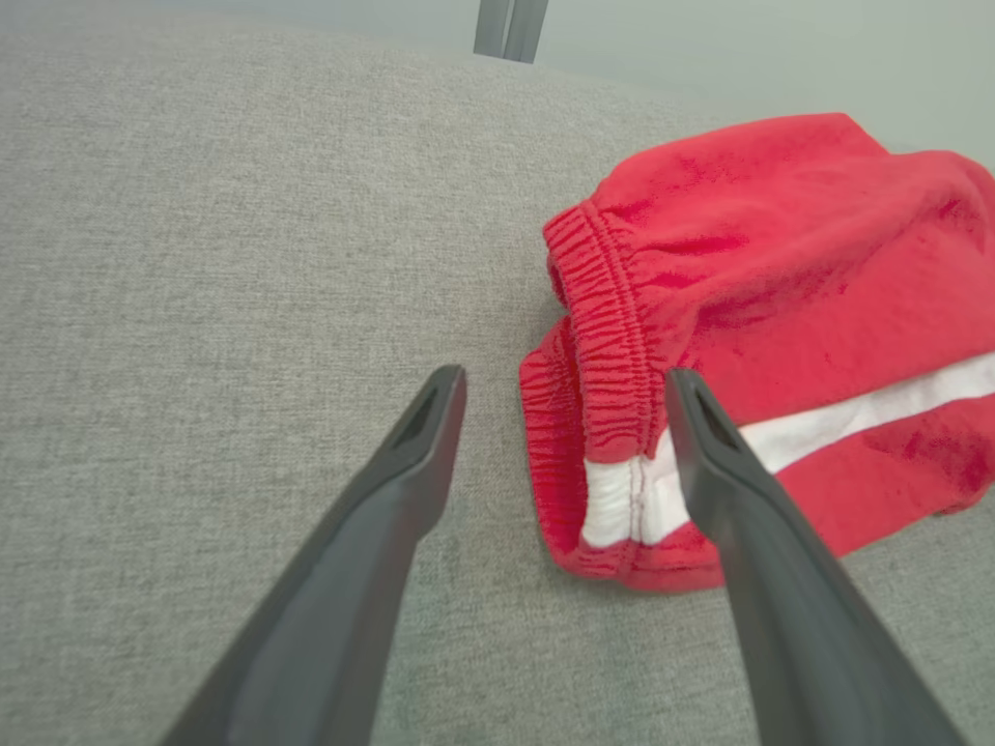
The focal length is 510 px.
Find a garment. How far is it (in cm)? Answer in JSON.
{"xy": [787, 260], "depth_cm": 13.7}
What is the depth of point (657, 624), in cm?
14.2
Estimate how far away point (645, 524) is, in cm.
11.8
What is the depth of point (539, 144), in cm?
26.3
